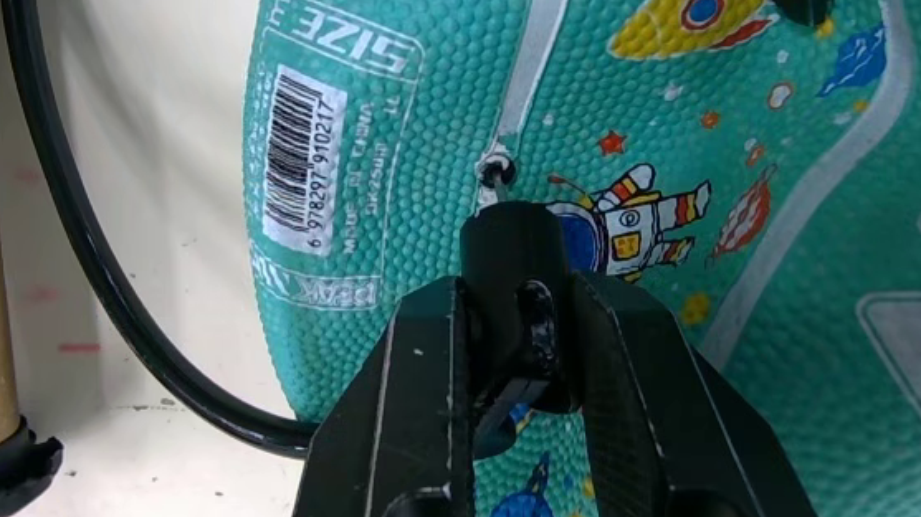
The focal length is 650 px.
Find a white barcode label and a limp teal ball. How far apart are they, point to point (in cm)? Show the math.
White barcode label: pixel (331, 154), depth ~ 10.9 cm
Limp teal ball: pixel (720, 175), depth ~ 11.4 cm
Offset across the image ~ 6.8 cm
Depth offset = 11.4 - 10.9 = 0.5 cm
Distance = sqrt(offset across the image**2 + depth offset**2) = sqrt(6.8**2 + 0.5**2) = 6.8 cm
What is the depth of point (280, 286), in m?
0.121
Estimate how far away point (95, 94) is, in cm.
17.5
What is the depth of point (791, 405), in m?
0.089
